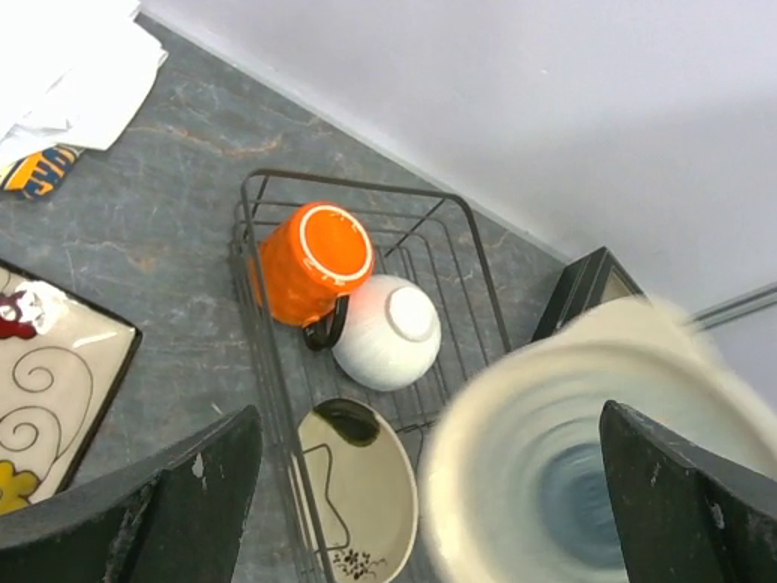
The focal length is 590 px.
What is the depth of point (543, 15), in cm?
58.7
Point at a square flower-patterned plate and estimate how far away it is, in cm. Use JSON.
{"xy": [41, 358], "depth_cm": 42.4}
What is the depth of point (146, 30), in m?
0.576
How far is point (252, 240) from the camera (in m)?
0.458
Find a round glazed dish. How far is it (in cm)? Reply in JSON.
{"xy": [521, 523], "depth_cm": 29.5}
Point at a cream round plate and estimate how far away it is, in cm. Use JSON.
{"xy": [357, 460], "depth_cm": 47.3}
